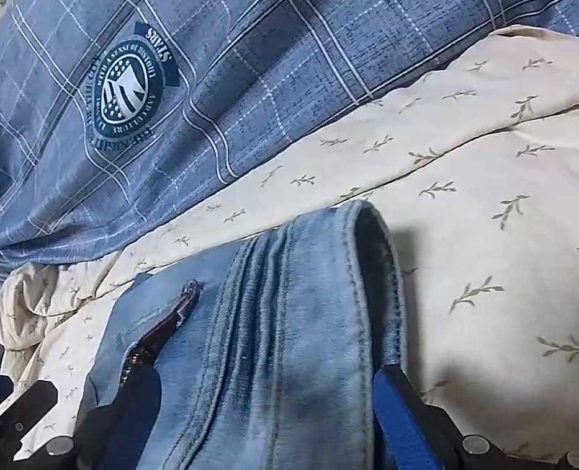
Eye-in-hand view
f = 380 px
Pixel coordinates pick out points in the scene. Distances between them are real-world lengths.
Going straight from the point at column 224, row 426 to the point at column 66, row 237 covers 48.7 centimetres.
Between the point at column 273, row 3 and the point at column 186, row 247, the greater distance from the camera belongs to the point at column 186, row 247.
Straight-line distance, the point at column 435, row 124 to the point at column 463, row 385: 17.5 centimetres.
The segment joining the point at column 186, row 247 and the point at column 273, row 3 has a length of 24.8 centimetres.
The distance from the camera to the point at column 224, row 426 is 14.7 centimetres.
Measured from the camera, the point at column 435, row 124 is 24.1 centimetres away.
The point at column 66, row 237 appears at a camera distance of 51.1 centimetres.
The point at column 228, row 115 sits 38.2 centimetres from the camera.
